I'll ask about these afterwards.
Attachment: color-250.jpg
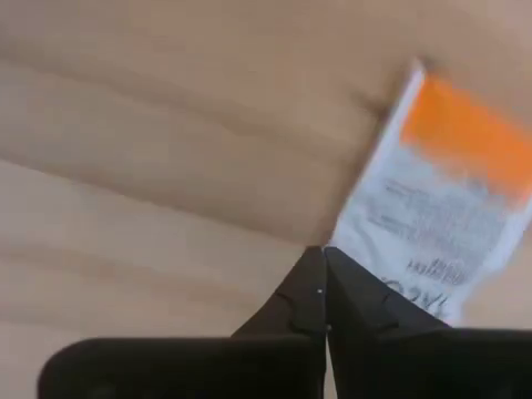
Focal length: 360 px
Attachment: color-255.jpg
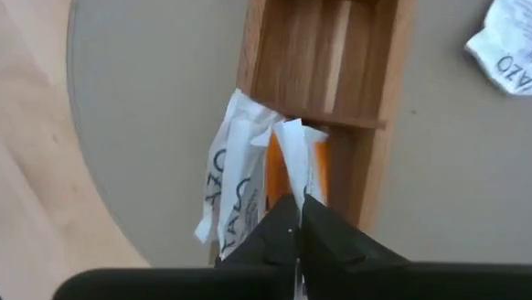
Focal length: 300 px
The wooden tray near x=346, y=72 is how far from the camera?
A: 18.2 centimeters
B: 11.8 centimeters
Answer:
A
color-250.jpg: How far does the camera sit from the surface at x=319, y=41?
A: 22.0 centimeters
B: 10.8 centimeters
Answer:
B
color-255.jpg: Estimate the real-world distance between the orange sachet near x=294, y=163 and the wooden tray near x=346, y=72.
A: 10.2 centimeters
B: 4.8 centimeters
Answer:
A
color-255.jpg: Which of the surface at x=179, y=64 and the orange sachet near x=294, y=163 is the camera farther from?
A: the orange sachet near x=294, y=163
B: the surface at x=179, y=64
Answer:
B
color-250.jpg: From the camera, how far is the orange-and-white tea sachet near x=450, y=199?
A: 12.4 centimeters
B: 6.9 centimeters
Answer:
A
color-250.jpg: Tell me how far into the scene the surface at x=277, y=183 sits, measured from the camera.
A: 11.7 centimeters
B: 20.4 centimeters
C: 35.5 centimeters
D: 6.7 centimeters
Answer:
A
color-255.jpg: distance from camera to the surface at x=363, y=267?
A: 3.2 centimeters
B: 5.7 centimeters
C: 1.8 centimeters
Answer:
B
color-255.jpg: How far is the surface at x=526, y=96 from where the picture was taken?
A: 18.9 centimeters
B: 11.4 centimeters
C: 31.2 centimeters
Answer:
A
